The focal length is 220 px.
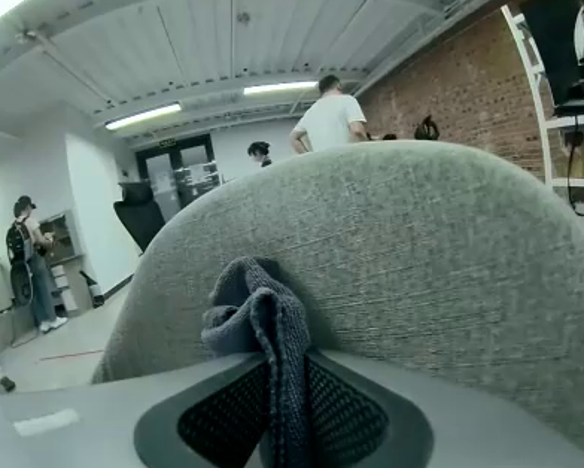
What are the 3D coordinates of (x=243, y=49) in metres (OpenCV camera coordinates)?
(-0.641, -2.462, 2.512)

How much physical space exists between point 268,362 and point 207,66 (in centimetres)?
373.6

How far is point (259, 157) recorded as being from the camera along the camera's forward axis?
2.584 metres

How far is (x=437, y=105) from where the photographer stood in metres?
2.479

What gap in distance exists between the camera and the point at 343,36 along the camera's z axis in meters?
2.484

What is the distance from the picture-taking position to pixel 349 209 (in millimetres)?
106

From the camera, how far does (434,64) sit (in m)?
2.276

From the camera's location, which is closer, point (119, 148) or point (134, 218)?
point (134, 218)

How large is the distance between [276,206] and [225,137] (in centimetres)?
488.1

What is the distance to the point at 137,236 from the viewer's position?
1.283m

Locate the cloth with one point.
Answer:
(289, 364)

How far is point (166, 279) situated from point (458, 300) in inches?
7.05

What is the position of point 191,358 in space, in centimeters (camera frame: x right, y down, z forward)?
(-7.5, 9.2, 14.6)

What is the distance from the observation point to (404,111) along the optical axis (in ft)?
10.124

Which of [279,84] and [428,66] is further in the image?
[279,84]

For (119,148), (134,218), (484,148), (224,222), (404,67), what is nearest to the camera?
(224,222)

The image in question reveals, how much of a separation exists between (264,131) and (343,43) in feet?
7.657

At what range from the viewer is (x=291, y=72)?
132.58 inches
